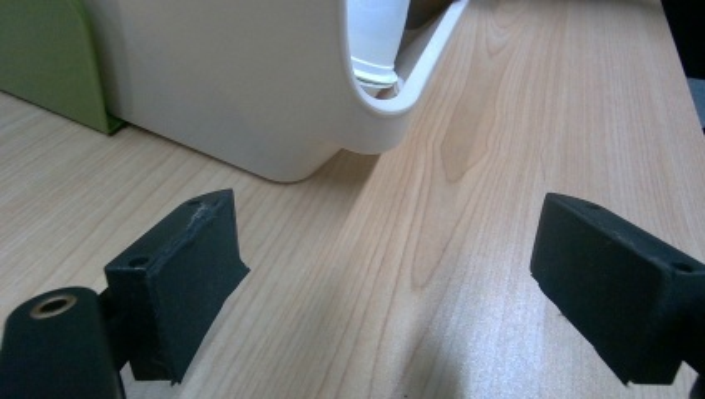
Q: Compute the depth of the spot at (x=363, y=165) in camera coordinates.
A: 174 millimetres
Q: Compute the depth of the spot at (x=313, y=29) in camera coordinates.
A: 95 millimetres
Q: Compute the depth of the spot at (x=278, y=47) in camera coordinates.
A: 105 millimetres
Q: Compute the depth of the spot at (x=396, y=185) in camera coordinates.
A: 167 millimetres
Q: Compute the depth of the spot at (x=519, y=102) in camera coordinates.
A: 214 millimetres
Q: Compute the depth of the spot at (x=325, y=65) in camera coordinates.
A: 103 millimetres
